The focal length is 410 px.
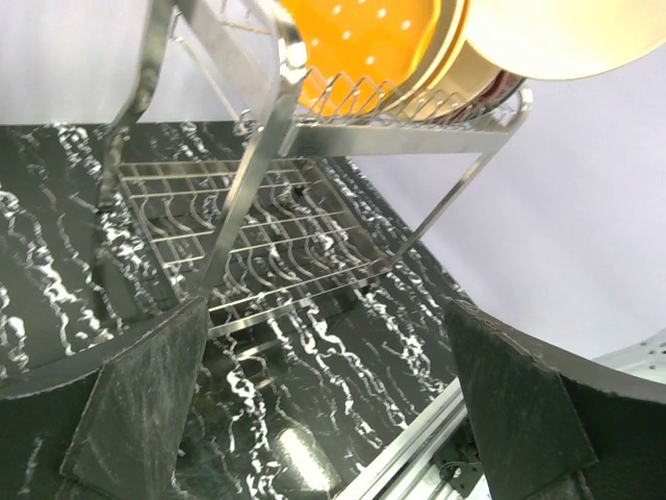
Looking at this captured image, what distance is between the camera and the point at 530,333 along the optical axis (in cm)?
86.4

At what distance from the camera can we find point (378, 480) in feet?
1.768

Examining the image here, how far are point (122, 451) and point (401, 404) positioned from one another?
0.600 metres

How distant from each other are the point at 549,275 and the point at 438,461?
0.438m

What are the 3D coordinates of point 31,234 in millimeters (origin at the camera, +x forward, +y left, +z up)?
(522, 394, 25)

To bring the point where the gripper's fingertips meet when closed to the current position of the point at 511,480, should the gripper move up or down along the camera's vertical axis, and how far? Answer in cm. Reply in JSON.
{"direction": "down", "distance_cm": 3.4}

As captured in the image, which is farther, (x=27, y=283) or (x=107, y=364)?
(x=27, y=283)

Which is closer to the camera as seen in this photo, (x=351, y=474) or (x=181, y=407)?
(x=181, y=407)

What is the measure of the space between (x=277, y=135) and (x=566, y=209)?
67.3 centimetres

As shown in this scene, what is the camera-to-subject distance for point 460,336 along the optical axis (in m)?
0.131

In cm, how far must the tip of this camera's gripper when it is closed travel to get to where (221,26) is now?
27.8

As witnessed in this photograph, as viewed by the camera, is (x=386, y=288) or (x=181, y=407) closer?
(x=181, y=407)

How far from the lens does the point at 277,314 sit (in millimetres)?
624

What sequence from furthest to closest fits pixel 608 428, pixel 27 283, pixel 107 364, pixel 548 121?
pixel 548 121, pixel 27 283, pixel 107 364, pixel 608 428

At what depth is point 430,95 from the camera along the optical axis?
1.301 ft

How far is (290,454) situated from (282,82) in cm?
43.9

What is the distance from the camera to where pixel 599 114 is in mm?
686

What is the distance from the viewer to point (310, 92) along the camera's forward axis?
1.390ft

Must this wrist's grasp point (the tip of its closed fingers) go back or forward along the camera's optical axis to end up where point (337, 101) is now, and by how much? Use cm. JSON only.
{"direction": "forward", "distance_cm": 25.3}

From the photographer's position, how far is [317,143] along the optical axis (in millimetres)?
309

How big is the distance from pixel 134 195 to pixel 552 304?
804 mm

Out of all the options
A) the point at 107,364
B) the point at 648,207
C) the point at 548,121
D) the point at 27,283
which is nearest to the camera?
the point at 107,364

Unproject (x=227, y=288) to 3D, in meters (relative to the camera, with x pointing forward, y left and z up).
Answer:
(0.616, 0.163, -0.052)

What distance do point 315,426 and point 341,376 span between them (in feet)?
0.302

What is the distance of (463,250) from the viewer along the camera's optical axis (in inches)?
36.09

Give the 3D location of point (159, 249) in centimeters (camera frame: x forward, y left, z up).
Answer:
(60.2, 26.0, 0.7)

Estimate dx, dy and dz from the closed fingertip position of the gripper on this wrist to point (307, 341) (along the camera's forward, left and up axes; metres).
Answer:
(0.476, 0.040, -0.115)
